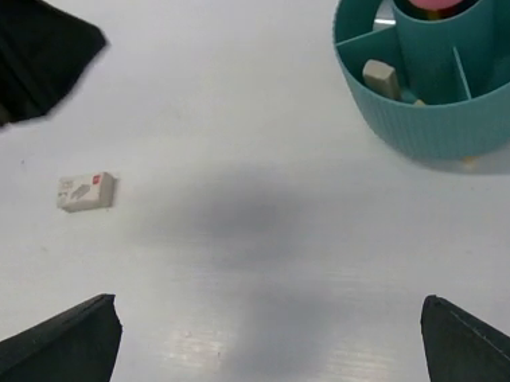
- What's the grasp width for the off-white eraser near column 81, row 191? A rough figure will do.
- 4 centimetres
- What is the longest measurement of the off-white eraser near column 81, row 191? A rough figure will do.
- 6 centimetres
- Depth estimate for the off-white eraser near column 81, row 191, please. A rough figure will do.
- 50 centimetres
